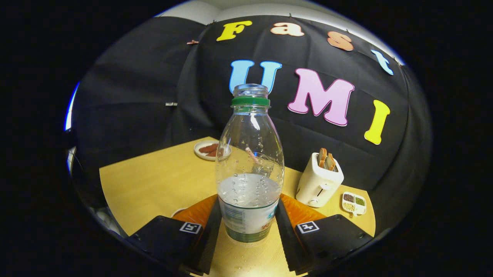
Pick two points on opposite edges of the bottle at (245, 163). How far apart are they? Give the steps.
Physical size ≈ 5.5 cm
Edges: (215, 163), (283, 163)
Size in pixels = 283 − 215 = 68 px
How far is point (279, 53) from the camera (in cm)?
56.0
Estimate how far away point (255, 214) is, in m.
0.09
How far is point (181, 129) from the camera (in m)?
0.98
